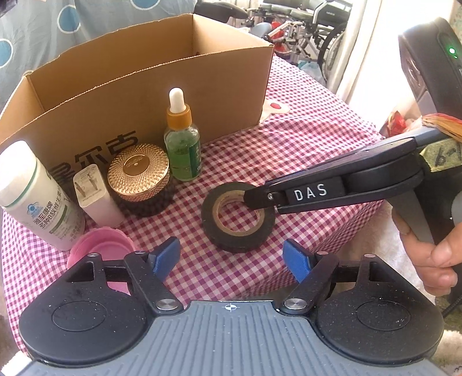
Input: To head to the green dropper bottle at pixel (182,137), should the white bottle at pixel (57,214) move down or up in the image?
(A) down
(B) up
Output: B
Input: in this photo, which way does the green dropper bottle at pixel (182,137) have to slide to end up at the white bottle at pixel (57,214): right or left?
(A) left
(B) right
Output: A
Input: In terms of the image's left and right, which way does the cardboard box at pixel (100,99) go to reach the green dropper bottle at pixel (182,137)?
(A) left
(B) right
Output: B
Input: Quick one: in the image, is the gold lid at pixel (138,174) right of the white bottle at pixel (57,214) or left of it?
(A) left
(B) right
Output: B
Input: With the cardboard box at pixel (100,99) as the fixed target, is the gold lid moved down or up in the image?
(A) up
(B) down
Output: A
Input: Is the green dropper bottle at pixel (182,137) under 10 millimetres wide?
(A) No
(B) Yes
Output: A
